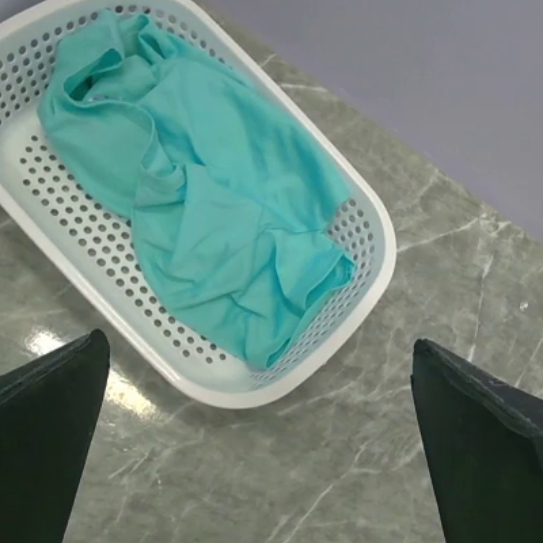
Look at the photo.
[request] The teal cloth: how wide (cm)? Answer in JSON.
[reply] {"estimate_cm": 16.7}
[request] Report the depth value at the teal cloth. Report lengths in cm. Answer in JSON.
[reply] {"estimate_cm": 45.7}
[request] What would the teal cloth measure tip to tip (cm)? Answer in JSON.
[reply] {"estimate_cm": 30.5}
